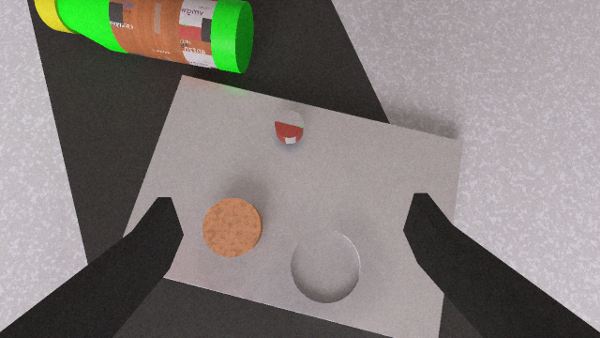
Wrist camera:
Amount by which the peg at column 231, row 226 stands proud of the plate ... 0.011 meters
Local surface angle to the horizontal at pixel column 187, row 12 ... 10°
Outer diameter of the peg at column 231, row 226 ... 0.033 meters
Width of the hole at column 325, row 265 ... 0.042 meters
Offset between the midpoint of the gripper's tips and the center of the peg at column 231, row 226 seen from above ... 0.036 meters
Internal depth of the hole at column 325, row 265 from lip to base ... 0.003 meters
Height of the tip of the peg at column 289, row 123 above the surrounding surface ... 0.012 meters
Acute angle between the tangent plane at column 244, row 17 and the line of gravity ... 0°
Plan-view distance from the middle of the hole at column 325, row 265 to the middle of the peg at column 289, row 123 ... 0.088 meters
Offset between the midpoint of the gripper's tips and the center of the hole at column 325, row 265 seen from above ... 0.033 meters
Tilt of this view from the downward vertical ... 12°
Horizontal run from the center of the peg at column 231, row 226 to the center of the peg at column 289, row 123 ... 0.070 meters
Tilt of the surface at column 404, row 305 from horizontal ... 0°
